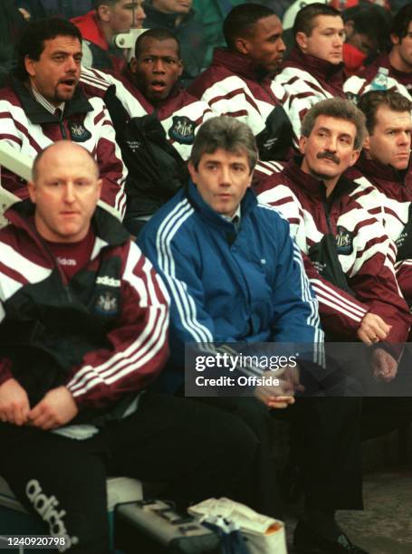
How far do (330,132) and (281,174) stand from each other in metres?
0.28

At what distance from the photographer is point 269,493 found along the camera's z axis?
3707 mm

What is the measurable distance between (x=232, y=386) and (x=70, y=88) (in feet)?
5.42

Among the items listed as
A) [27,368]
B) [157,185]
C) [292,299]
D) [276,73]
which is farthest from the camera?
[276,73]

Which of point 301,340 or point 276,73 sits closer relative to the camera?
point 301,340

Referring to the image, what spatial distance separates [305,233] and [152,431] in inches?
55.7

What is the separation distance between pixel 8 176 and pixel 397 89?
2.76m

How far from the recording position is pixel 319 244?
15.3ft

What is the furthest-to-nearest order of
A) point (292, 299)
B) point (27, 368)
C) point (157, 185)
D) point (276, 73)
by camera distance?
point (276, 73) > point (157, 185) > point (292, 299) > point (27, 368)

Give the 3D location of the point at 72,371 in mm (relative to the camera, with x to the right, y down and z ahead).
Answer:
(-400, 284, 3475)

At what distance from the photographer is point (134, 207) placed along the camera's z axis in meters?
5.02

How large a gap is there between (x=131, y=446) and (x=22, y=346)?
0.45m

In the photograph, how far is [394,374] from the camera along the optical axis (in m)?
4.61

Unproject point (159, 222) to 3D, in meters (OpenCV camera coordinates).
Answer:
(-0.16, -0.19, 4.05)

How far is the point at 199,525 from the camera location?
3271 mm

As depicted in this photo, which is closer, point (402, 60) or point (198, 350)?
point (198, 350)

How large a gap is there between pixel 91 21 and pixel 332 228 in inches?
72.3

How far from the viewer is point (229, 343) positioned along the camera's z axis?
3945 mm

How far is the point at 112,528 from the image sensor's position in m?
3.42

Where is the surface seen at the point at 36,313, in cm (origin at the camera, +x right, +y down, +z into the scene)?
(-51, 11, 349)

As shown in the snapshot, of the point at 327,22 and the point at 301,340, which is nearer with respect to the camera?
the point at 301,340

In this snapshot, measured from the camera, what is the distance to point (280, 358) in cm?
404

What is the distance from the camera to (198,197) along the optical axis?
13.4 feet
